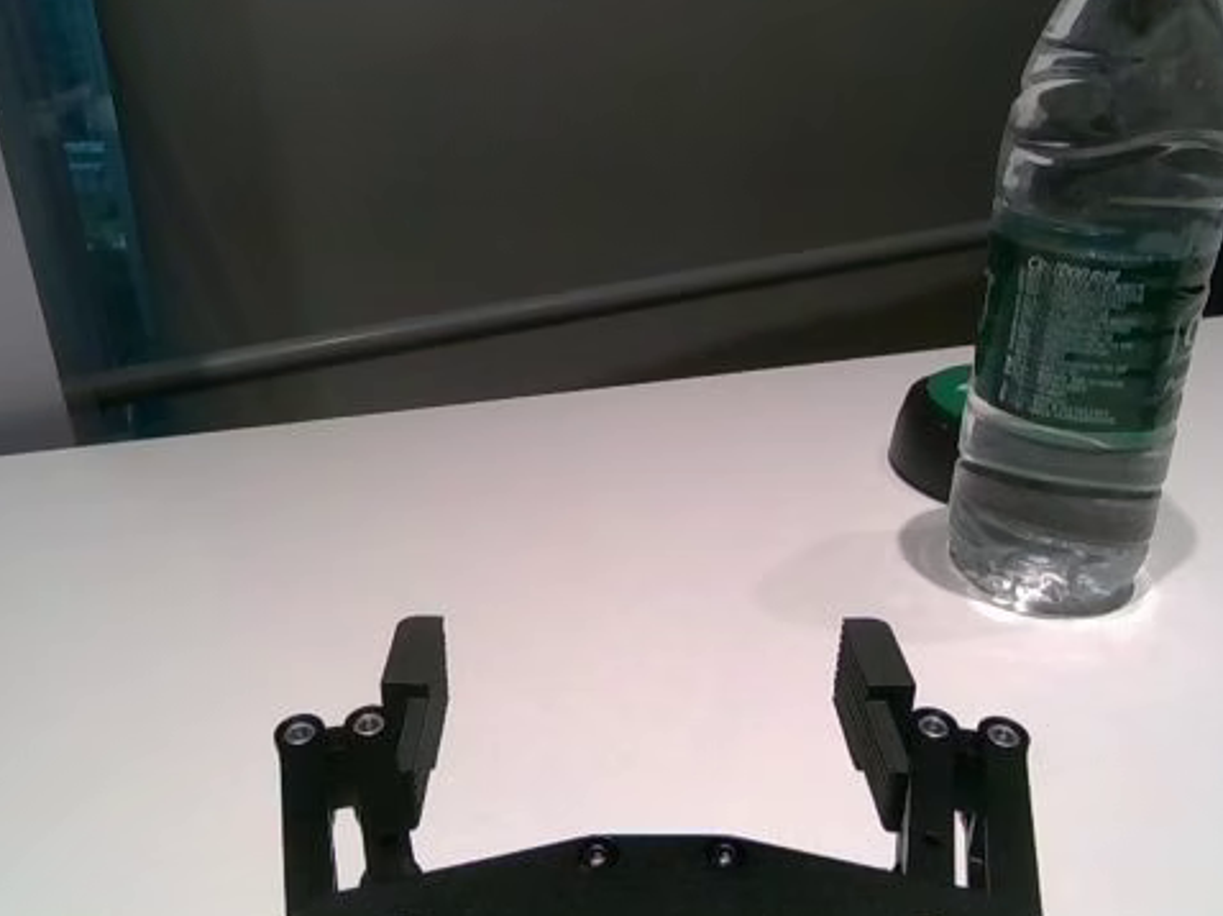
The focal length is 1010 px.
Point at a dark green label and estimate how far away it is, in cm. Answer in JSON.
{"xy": [1086, 336], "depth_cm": 27.6}
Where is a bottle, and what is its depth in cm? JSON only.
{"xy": [1124, 118], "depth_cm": 25.8}
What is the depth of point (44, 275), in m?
0.481
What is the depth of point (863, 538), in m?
0.363
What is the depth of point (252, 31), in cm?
76.9
